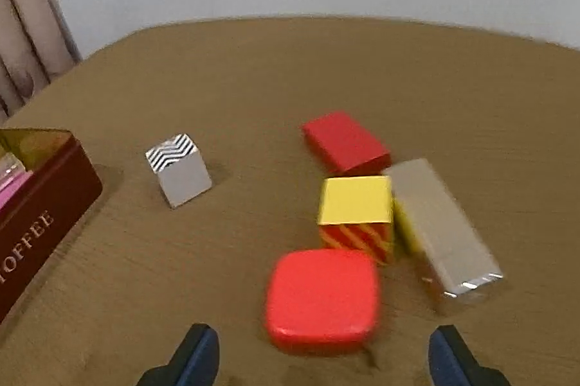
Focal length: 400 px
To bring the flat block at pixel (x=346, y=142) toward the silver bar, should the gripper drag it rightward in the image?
yes
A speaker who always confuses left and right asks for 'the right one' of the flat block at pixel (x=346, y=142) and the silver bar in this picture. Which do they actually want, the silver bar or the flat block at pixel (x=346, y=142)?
the flat block
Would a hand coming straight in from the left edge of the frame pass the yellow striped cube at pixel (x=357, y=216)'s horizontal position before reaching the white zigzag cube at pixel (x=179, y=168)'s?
no
